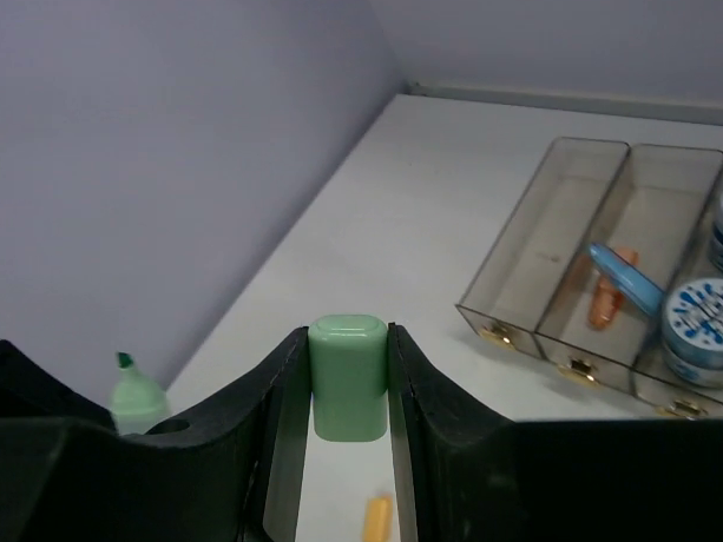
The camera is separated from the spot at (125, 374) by 191 millimetres.
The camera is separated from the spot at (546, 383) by 428 millimetres.
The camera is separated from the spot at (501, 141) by 624 millimetres.
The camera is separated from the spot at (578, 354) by 371 millimetres.
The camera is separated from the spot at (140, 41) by 541 millimetres.
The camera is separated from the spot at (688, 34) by 478 millimetres.
